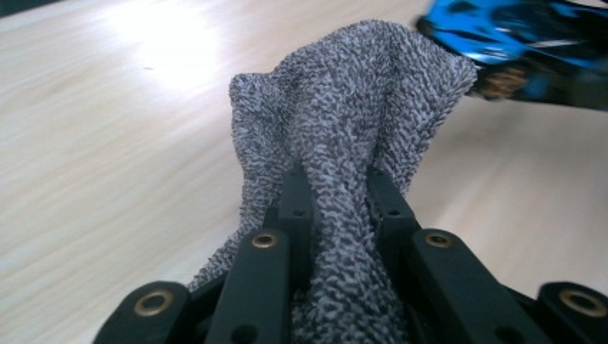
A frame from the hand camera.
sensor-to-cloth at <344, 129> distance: 97mm
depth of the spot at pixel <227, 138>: 219mm
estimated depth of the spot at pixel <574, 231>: 202mm
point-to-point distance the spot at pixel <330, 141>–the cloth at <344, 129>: 7mm
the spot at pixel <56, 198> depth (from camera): 185mm
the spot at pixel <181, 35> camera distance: 275mm
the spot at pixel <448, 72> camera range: 111mm
